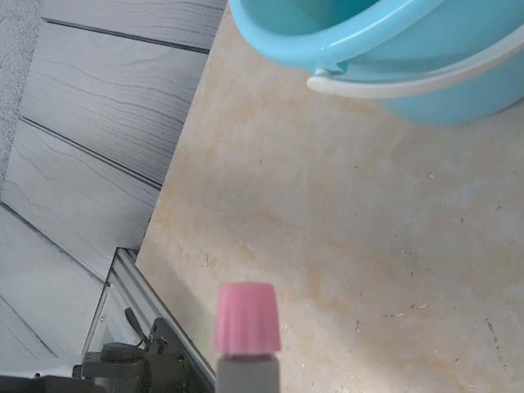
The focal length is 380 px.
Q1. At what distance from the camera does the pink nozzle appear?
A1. About 0.087 meters.

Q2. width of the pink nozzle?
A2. About 0.014 meters.

